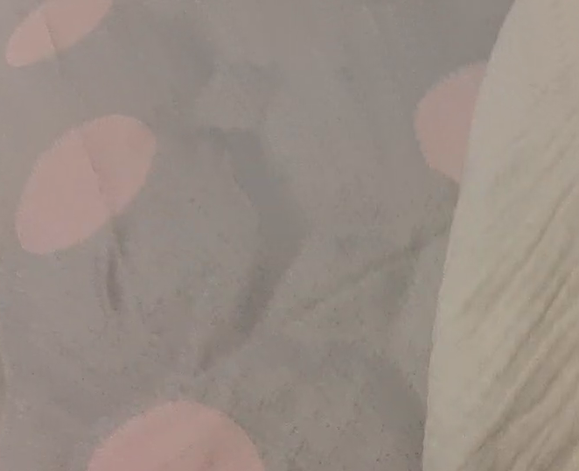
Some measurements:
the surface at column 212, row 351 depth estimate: 21.8 cm
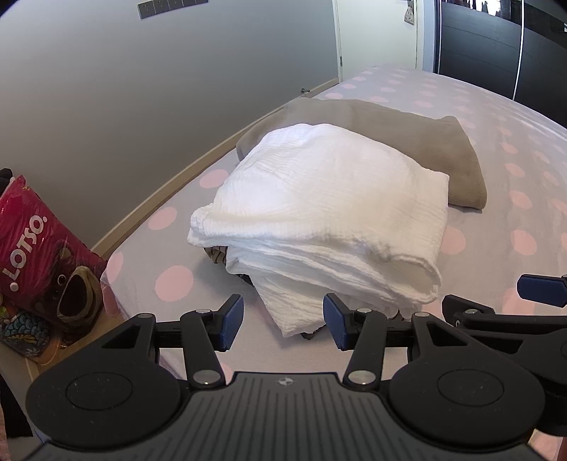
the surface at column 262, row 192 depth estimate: 32.3 cm
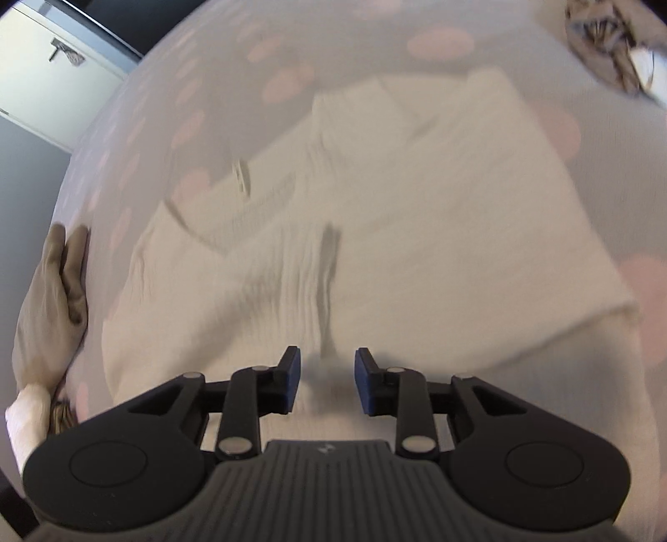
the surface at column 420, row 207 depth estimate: 19.5 cm
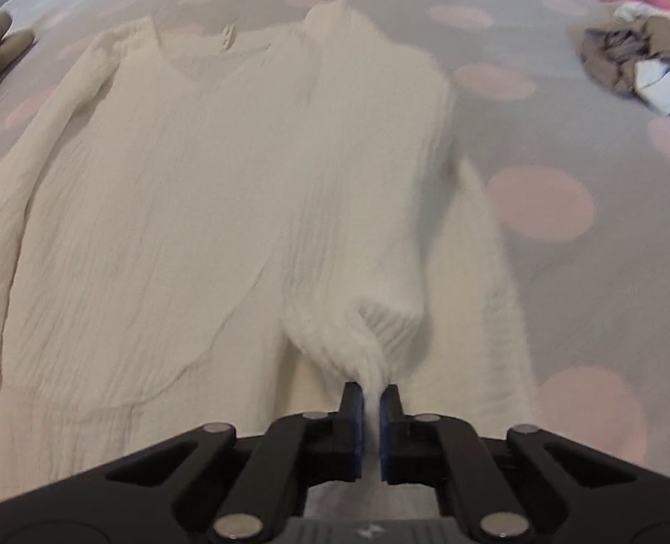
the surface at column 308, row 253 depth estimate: 20.4 cm
